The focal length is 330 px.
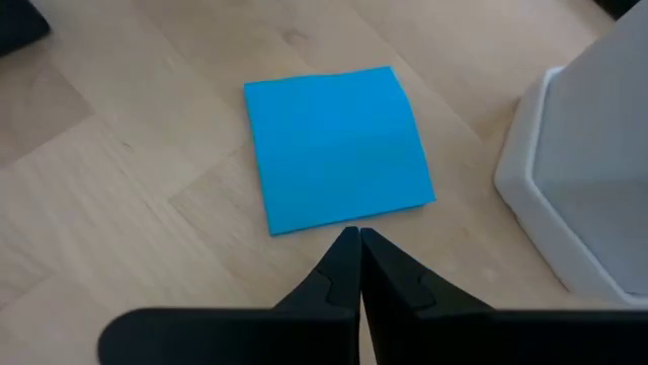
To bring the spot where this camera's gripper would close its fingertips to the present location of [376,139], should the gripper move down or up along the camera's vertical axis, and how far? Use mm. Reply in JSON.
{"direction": "up", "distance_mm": 40}

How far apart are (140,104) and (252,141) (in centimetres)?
5.2

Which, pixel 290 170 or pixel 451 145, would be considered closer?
pixel 290 170

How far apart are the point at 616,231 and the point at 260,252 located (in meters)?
0.14

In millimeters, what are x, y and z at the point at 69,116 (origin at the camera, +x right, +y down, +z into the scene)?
(-109, -29, 138)

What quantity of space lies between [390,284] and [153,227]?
104mm

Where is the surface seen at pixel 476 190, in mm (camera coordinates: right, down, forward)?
(76, 3, 164)

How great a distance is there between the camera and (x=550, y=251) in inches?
6.10

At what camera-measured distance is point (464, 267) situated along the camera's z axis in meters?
0.15

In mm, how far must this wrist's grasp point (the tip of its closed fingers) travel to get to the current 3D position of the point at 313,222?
37

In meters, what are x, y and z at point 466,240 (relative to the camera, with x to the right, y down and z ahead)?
(0.067, 0.027, 0.155)

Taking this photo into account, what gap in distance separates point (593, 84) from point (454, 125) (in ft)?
0.19

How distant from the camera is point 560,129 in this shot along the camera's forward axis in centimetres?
14.5

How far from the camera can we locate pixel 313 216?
0.470 ft

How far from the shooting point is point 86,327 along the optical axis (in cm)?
11.8

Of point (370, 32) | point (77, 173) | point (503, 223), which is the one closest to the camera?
point (77, 173)

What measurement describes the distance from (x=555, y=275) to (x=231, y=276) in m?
0.15

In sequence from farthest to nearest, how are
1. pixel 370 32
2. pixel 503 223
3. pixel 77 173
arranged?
pixel 370 32
pixel 503 223
pixel 77 173

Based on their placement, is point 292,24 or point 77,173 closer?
point 77,173

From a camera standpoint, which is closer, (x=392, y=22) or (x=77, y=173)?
(x=77, y=173)

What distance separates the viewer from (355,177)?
0.15 m

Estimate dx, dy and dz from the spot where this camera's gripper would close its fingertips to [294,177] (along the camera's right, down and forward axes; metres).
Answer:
(-0.024, -0.021, 0.037)

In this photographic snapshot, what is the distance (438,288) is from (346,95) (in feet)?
0.39

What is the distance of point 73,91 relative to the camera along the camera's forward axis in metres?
0.14

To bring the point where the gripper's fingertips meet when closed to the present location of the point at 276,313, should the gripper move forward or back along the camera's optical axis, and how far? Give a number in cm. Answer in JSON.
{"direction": "back", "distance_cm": 7.4}

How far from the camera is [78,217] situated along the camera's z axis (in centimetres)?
12.8

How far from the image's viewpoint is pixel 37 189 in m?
0.13
